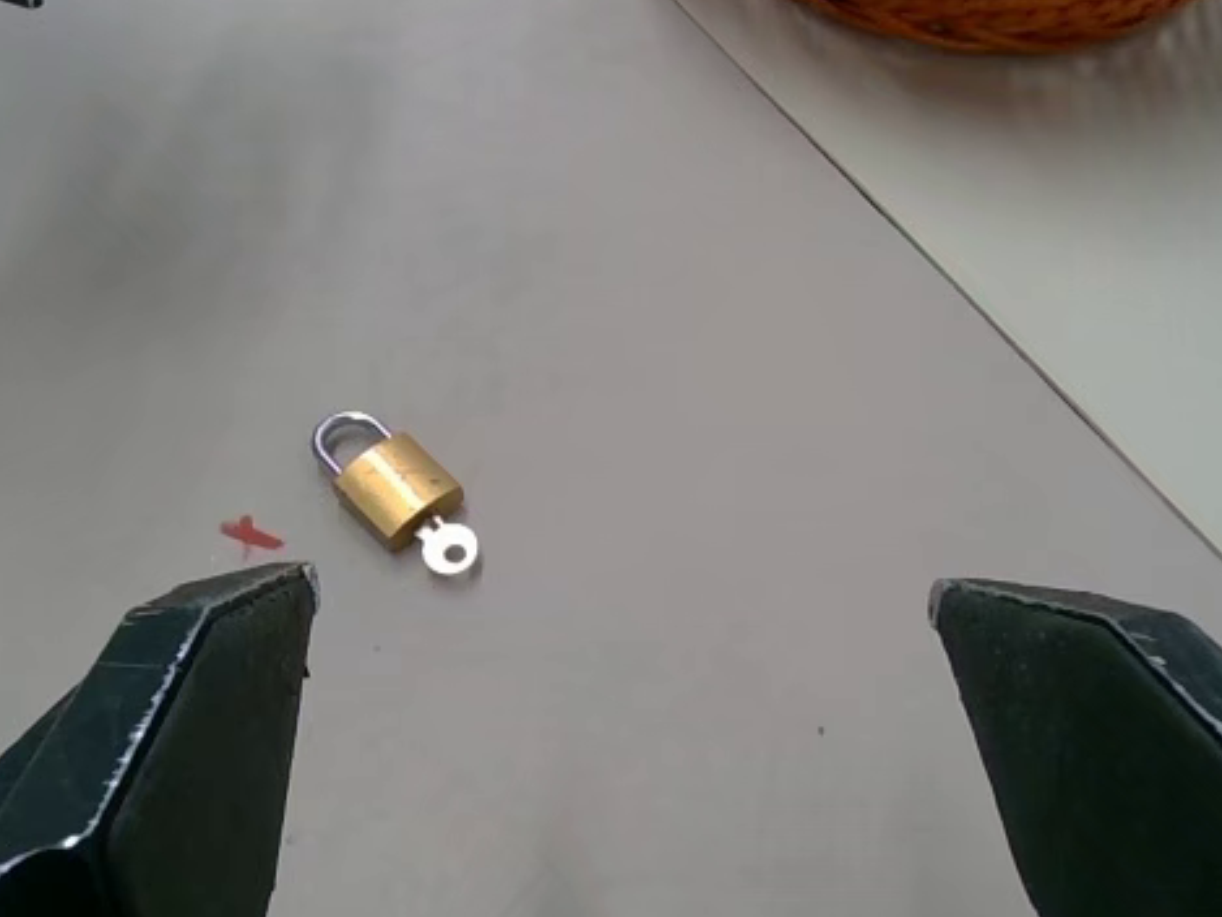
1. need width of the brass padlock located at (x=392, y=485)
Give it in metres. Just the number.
0.022
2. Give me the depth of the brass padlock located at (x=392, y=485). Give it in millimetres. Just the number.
245
